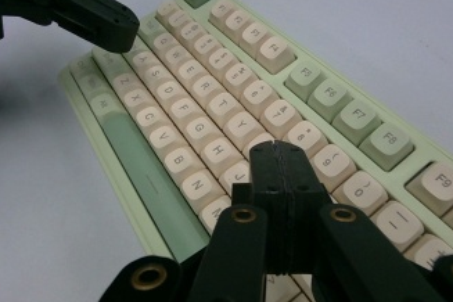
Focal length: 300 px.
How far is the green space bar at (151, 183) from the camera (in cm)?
15.0
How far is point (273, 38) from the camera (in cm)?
18.5
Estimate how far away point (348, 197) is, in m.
0.132
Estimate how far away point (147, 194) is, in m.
0.153
